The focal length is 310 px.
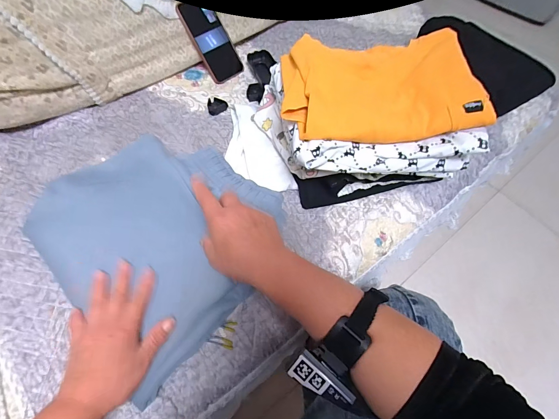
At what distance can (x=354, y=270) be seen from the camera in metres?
0.460

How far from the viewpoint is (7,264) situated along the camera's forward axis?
0.452m

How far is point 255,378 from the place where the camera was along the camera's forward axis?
42.4 centimetres

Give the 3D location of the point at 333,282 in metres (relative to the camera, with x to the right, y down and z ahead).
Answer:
(0.056, 0.075, 0.317)

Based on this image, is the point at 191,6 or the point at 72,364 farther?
the point at 191,6

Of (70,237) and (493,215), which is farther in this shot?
(493,215)

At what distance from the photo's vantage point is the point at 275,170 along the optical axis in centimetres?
52.1

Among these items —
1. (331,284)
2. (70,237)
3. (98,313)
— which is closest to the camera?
(331,284)

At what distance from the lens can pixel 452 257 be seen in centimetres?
86.1

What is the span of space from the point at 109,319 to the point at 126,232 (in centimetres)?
11.5

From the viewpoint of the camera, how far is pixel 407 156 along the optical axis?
0.428m

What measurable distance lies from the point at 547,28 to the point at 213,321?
174.6cm

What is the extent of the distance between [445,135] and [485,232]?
1.816 ft

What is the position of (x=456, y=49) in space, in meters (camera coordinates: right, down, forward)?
(0.268, -0.241, 0.463)

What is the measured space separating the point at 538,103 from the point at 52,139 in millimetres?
919

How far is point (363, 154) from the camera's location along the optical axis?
0.429m

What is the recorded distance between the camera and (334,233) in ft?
1.546

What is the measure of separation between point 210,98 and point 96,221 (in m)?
0.322

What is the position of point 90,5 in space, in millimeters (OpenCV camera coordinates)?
(-318, -343, 516)

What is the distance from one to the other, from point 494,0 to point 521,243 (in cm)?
121.3

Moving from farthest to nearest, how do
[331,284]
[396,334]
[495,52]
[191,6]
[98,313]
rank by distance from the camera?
1. [191,6]
2. [495,52]
3. [98,313]
4. [331,284]
5. [396,334]

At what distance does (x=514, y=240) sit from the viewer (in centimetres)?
81.2

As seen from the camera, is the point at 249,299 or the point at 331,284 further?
the point at 249,299
